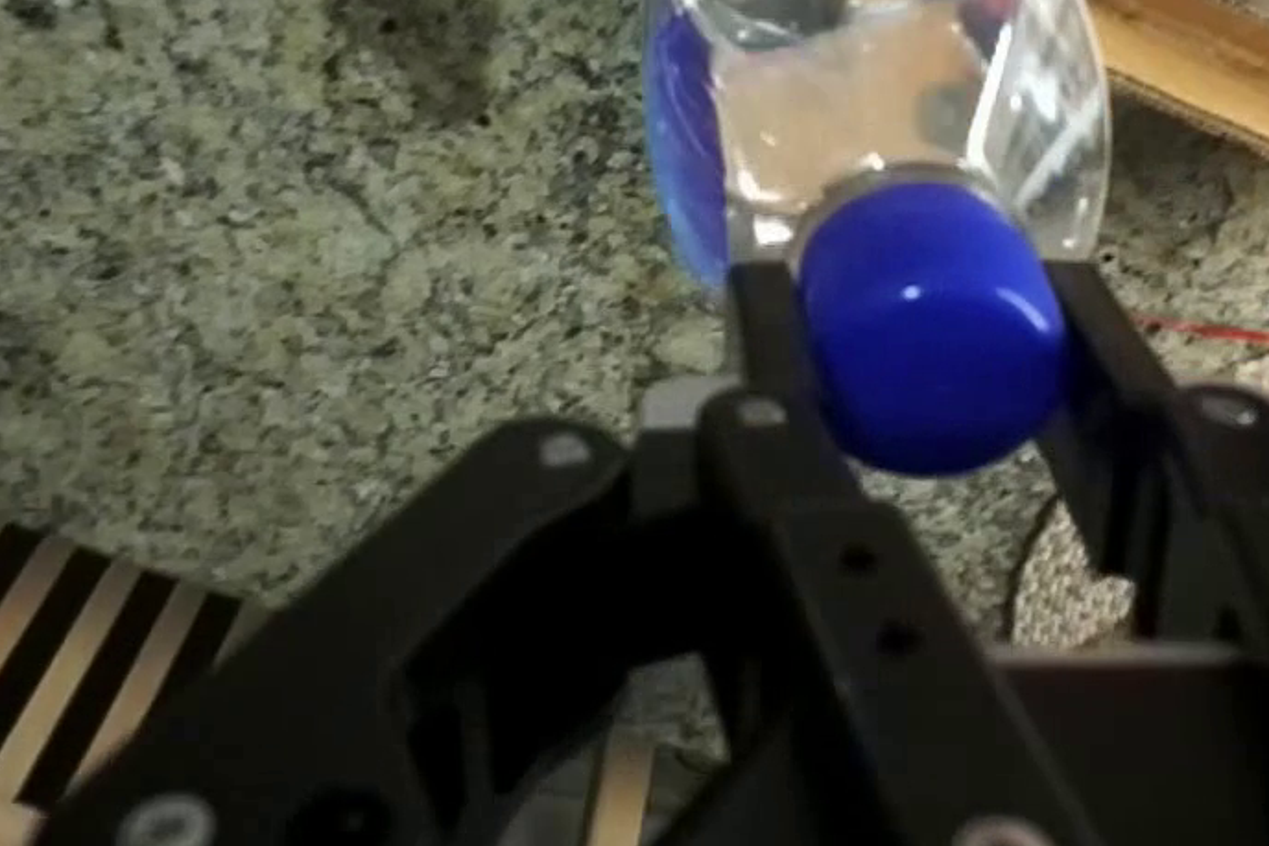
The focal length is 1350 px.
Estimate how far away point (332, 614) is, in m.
0.099
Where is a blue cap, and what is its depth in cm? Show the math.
Pixel: (930, 299)
Edge pixels: (900, 185), (971, 469)
Span in pixels = √((971 − 900)² + (469 − 185)²) = 293 px
Actual span ≈ 3.5 cm
Depth = focal length × actual span ÷ span in pixels = 1350 × 3.5 ÷ 293 = 16.1 cm
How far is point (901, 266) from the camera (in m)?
0.154
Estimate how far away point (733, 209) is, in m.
0.190
